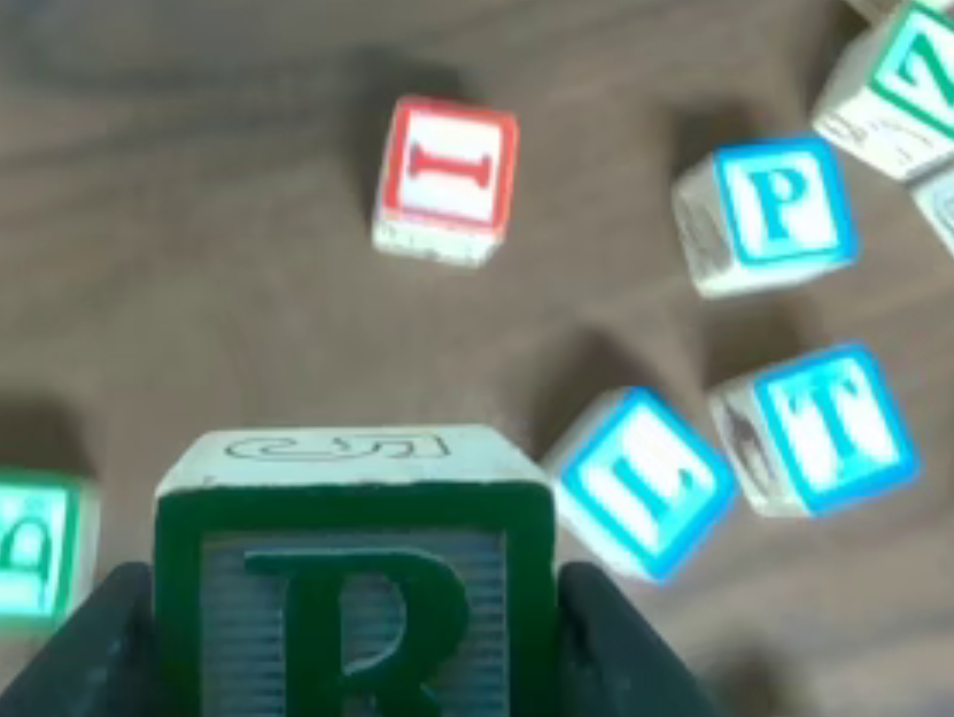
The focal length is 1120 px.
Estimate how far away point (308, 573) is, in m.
0.077
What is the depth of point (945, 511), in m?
0.283
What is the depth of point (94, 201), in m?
0.288
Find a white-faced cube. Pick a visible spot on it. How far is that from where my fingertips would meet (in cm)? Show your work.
Where the fingertips would meet: pixel (325, 633), depth ≈ 9.5 cm
White-faced cube: pixel (759, 201), depth ≈ 26.6 cm
Ahead = object depth - fingertip depth = 26.6 - 9.5 = 17.1 cm
Right of the fingertips ≈ 10.2 cm
Down from the fingertips ≈ -4.2 cm
Distance = sqrt(ahead^2 + right^2 + down^2) = sqrt(17.1^2 + 10.2^2 + (-4.2)^2) = 20.3 cm
